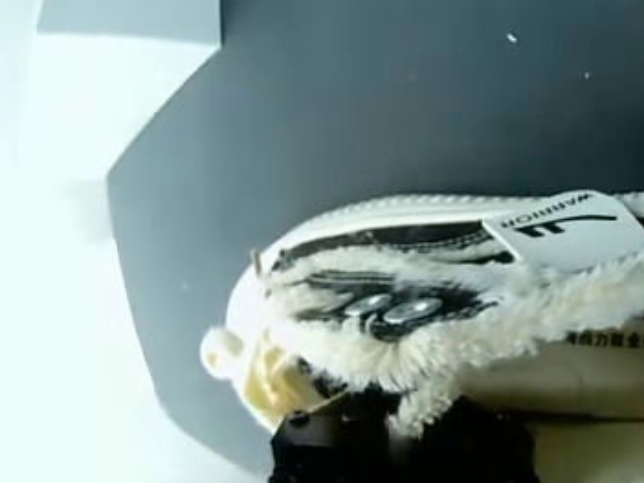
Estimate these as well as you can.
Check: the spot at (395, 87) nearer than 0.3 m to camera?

Yep

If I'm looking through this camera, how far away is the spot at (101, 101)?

About 0.280 m

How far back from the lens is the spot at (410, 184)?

About 0.165 m

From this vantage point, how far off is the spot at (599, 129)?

About 0.106 m

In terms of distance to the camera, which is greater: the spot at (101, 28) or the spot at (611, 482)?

The spot at (101, 28)

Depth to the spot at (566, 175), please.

About 0.118 m

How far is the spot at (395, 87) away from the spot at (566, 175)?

About 0.084 m

